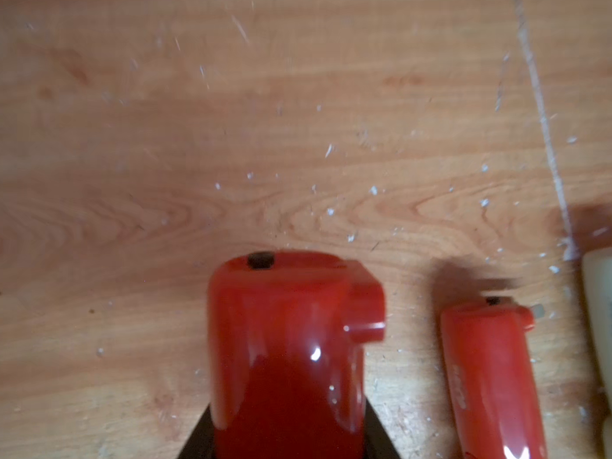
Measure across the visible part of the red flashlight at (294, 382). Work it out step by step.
Real span ≈ 3.3 cm
Edges: (211, 382), (363, 382)
Span in the image = 363 - 211 = 152 px
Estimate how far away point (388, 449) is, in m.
0.071
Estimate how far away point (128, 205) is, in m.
0.161
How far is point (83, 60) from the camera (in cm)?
16.1
